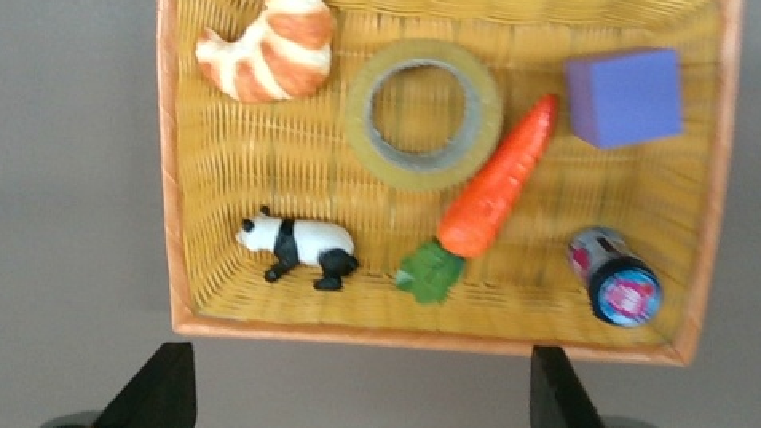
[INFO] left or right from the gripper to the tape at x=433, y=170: Right
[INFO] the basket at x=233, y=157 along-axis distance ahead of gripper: 33.1 centimeters
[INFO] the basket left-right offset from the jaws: 12.3 centimeters left
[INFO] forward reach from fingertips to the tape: 29.1 centimeters
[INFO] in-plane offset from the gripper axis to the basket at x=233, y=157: 12.3 centimeters left / 2.9 centimeters up
